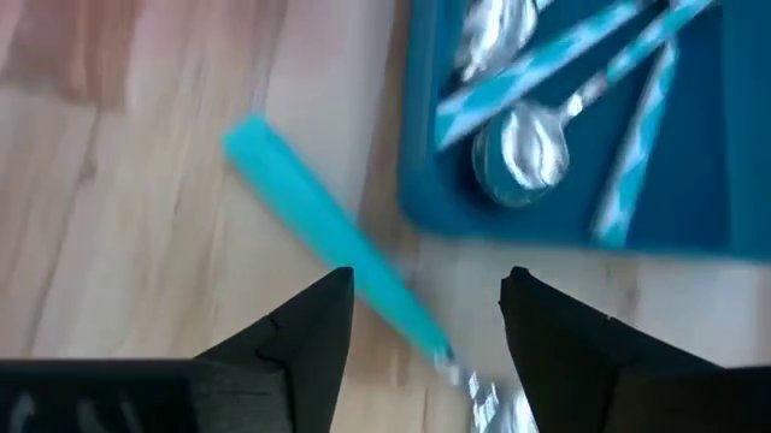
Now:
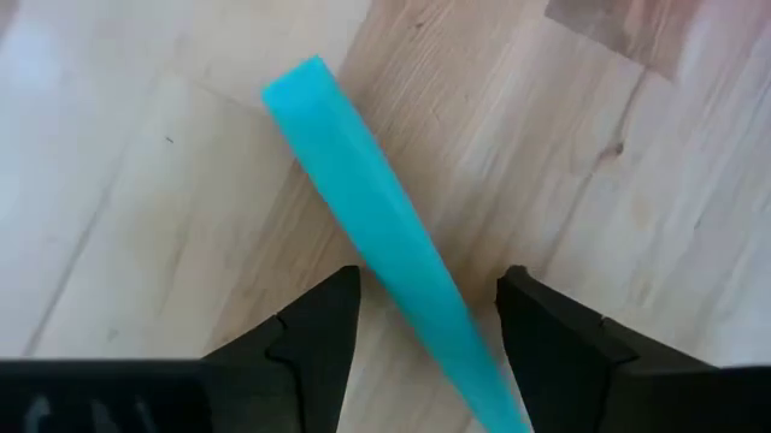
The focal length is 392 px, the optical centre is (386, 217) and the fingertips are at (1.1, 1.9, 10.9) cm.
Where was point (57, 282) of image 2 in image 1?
out of view
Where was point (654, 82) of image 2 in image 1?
[109, 119]
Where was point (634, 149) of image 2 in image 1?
[106, 171]
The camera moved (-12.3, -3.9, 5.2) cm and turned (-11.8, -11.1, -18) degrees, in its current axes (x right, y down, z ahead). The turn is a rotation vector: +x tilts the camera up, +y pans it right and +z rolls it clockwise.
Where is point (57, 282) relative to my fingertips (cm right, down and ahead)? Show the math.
In image 1: out of view, so can't triangulate
Depth by eye: about 9.2 cm
Right of the camera: about -7.9 cm
Down from the camera: about 1.5 cm
Offset = (right, down, depth) - fingertips = (-7.9, 1.5, 9.2) - (1.1, 1.9, 10.9) = (-9.0, -0.4, -1.7) cm
Would closing now pinch that exact spot? no
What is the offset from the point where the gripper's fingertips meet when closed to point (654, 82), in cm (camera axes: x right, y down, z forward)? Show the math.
In image 1: (109, 119)
Lens distortion: small
Corrected for the turn = (109, 119) rotated by (11.8, 11.1, 18) degrees = (244, -27)
Shift in x = 244 - 654 = -410 px
Pixels from centre = 244 - 386 = -142 px
Depth = (focal length * move right - pixels from centre * move ahead) / shift = (392 * (-12.3) - (-142) * 5.2) / (-410) = (-4821.6 - (-738.4)) / (-410) = -4083.2 / (-410) = 10.0 cm
Right of the camera = (x - centre x) * depth / focal length = (654 - 386) * 10.0 / 392 = 6.8 cm
Down from the camera = (y - centre y) * depth / focal length = (82 - 217) * 10.0 / 392 = -3.4 cm
Offset = (right, down, depth) - fingertips = (6.8, -3.4, 10.0) - (1.1, 1.9, 10.9) = (5.7, -5.3, -0.9) cm
Would closing now pinch that exact spot? no
